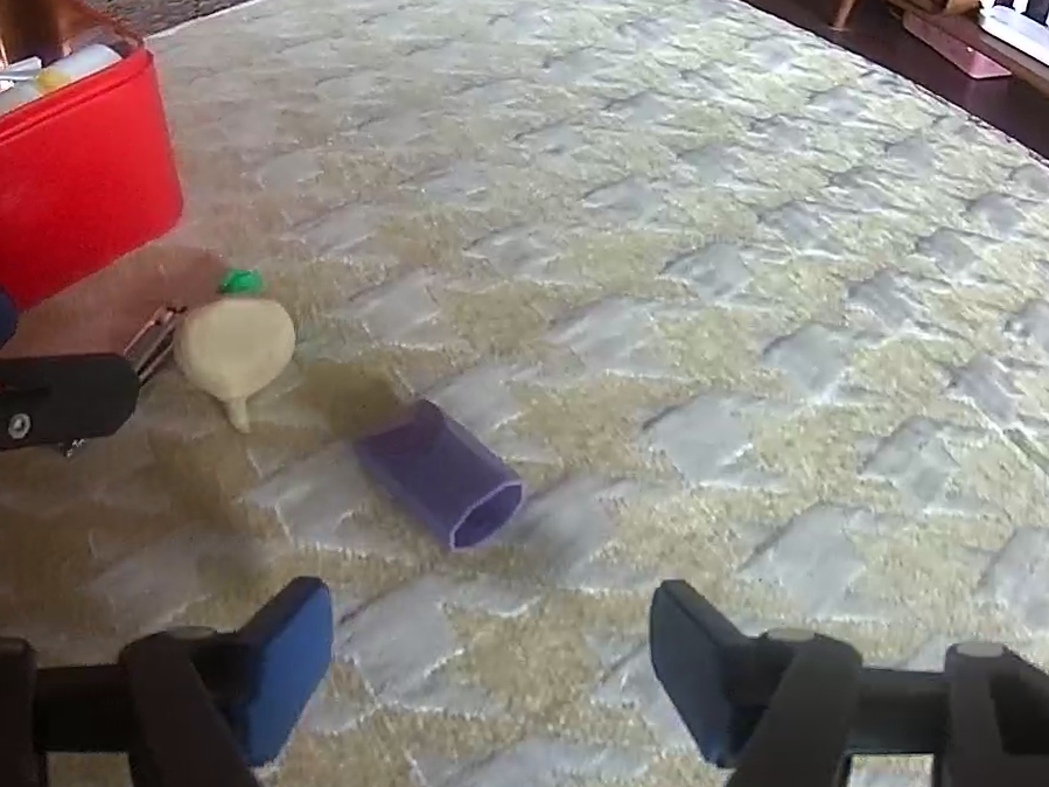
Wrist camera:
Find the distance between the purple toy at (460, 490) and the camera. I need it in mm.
approx. 185 millimeters
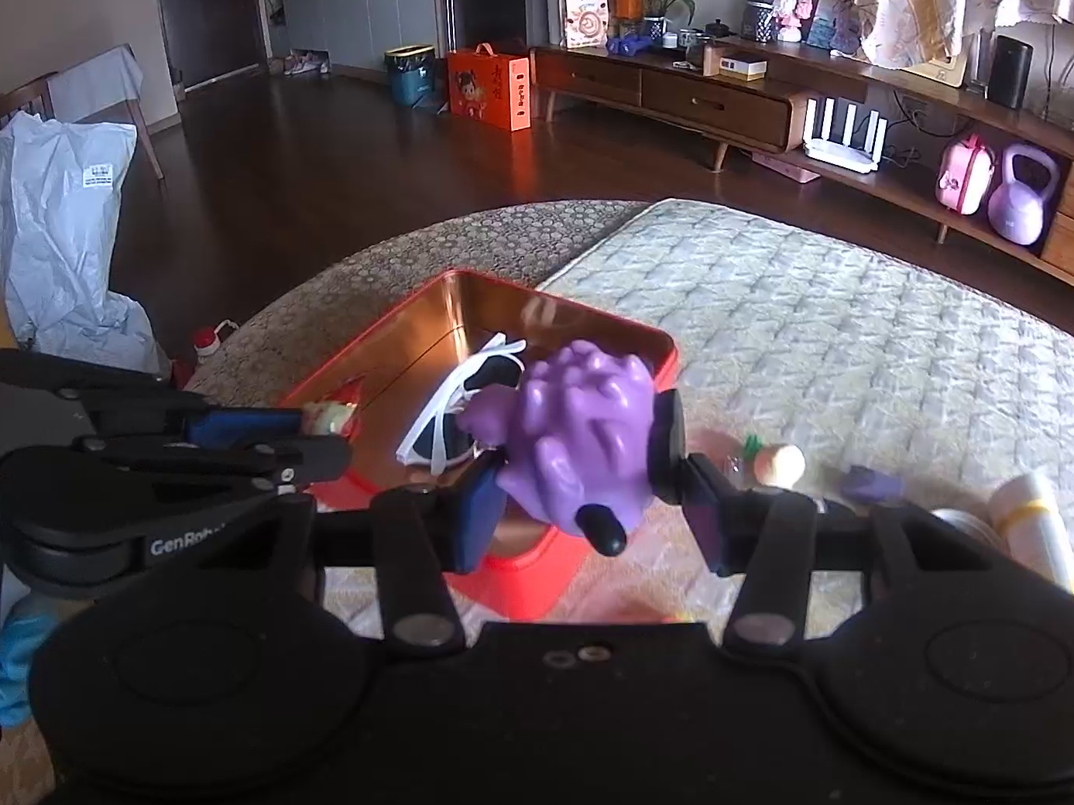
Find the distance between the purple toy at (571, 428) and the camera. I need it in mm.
approx. 127 millimeters
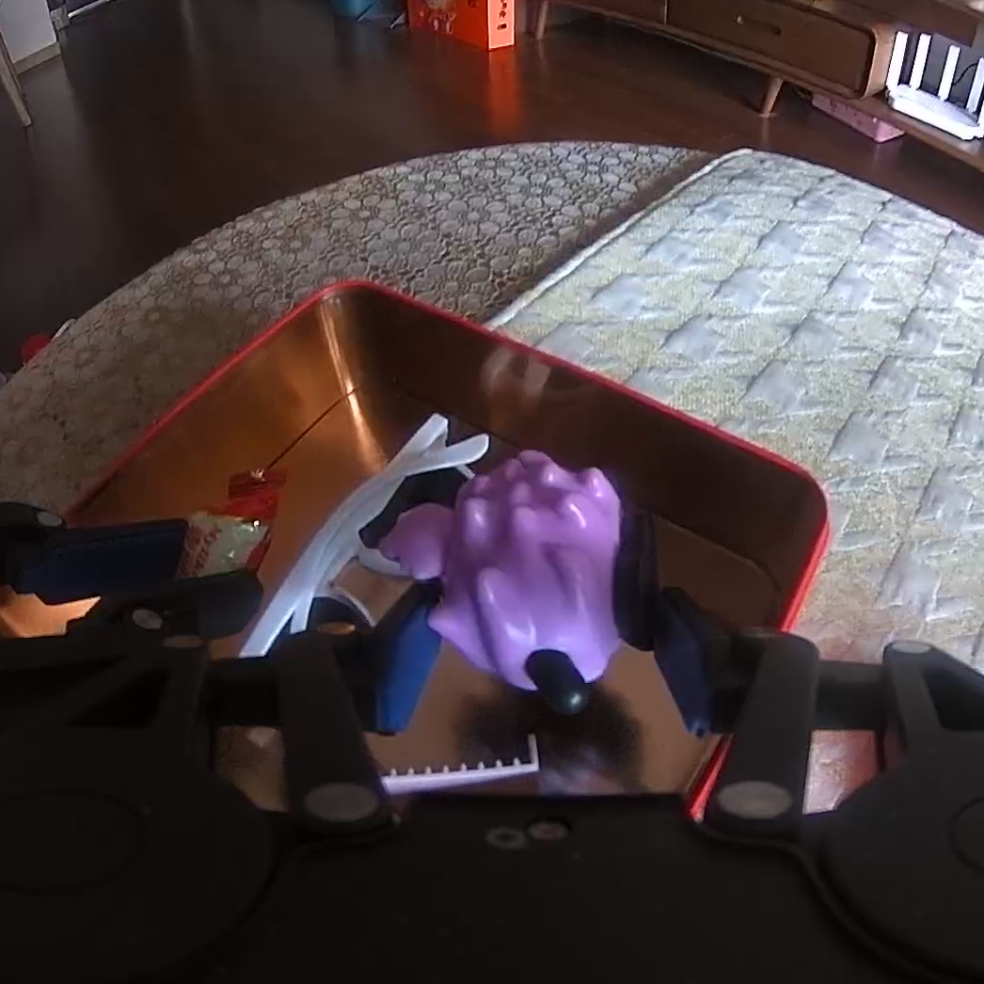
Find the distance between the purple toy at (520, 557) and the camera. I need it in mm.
approx. 127 millimeters
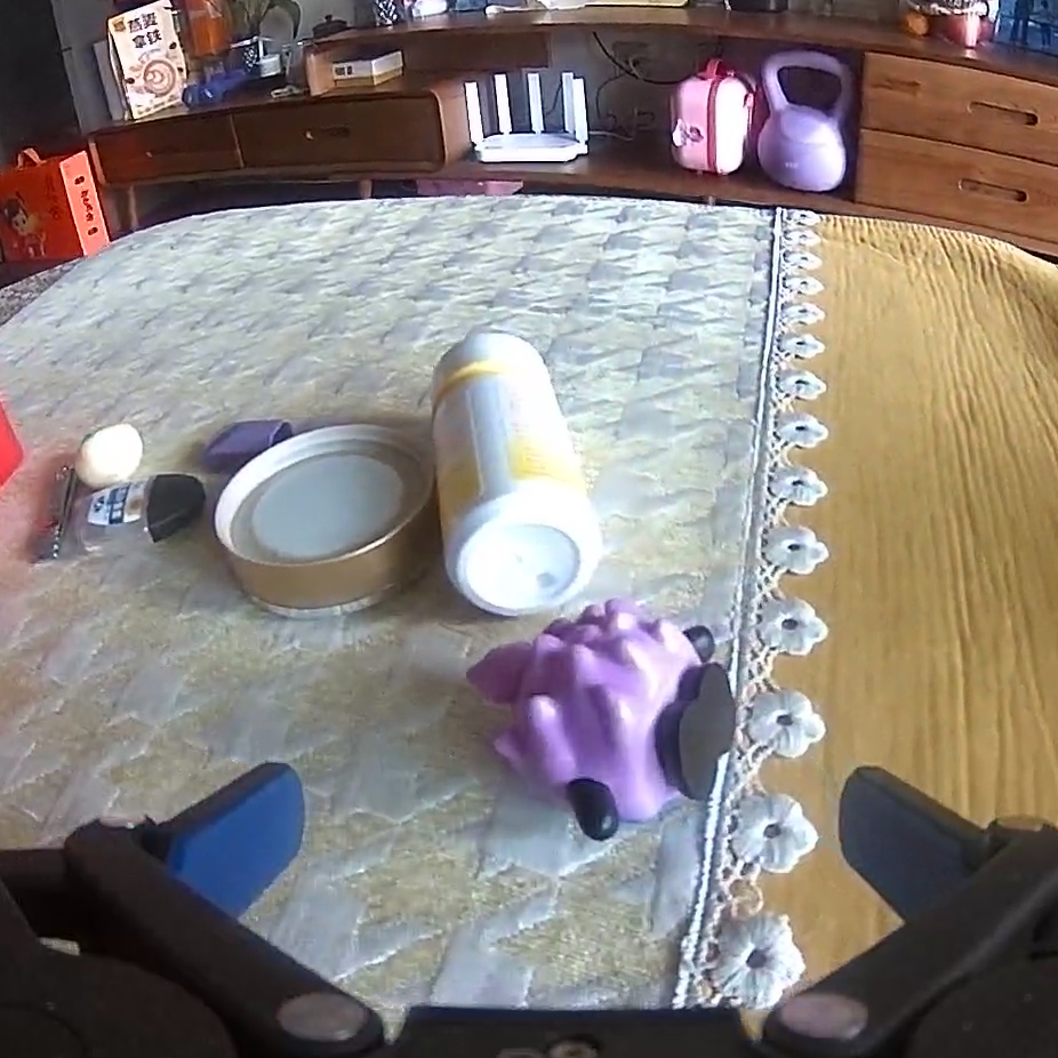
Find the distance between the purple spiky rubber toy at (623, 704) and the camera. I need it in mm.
approx. 181 millimeters
